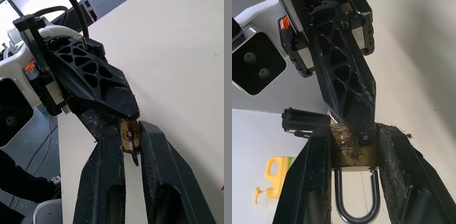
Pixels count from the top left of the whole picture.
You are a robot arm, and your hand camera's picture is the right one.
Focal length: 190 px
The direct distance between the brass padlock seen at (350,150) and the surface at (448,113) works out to 13.2 centimetres.
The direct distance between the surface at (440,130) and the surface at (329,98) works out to 13.6 centimetres.
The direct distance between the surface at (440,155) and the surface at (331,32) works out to 15.2 centimetres.
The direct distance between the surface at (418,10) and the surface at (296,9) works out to 19.1 centimetres.
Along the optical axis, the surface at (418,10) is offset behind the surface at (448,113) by 5.8 centimetres.
